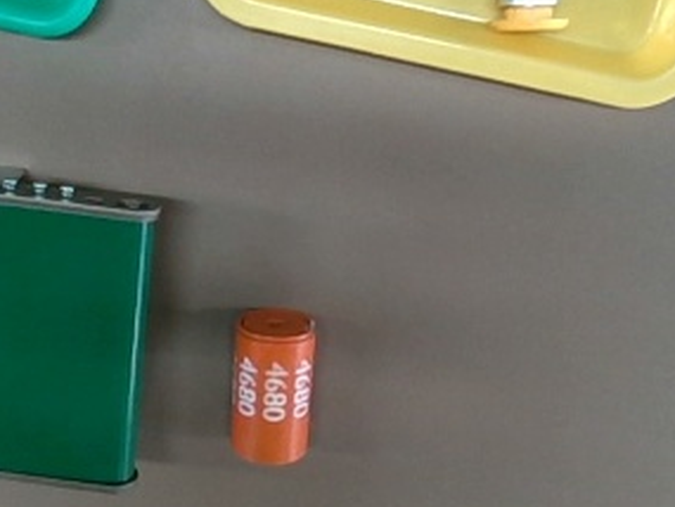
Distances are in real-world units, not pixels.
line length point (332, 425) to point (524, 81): 22.8 centimeters
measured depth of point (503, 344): 54.4 centimeters
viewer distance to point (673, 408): 55.9 centimeters
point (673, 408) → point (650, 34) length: 22.0 centimeters
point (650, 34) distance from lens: 49.1 centimeters
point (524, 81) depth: 48.6 centimeters
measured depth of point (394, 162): 51.2 centimeters
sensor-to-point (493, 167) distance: 51.4 centimeters
